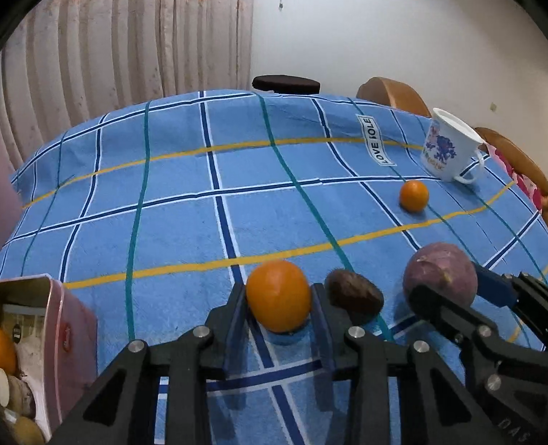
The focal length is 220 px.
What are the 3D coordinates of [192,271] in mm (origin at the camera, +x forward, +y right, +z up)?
(140, -55, -33)

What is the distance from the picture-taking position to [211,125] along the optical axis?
9.85 inches

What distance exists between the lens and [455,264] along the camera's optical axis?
0.09 metres

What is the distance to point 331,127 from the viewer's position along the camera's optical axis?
0.28 meters

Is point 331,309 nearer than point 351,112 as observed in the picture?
Yes

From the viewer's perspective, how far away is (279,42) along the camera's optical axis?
5.864ft

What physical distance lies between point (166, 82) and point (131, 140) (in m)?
1.20

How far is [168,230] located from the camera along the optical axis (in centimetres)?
16.5

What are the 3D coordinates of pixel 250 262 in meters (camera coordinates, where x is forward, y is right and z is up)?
(0.149, -0.016, -0.028)

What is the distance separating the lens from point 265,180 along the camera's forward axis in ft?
0.71

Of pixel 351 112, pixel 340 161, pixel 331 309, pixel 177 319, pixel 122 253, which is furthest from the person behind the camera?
pixel 351 112

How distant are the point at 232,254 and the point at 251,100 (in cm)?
21.0

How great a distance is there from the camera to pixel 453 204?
230mm

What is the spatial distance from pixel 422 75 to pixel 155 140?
2620 mm

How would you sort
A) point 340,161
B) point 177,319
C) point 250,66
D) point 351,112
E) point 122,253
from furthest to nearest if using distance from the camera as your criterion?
point 250,66 > point 351,112 > point 340,161 > point 122,253 > point 177,319

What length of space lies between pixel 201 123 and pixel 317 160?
5.93 inches

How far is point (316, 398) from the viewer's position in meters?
0.09

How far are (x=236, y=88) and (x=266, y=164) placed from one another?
2.14 m

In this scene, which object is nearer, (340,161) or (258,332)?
(258,332)

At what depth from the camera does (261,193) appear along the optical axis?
0.20m

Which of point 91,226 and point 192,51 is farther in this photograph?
point 192,51

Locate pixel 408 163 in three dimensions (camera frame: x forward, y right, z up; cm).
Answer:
(29.4, 21.1, 9.5)

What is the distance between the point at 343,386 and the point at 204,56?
76.19 inches
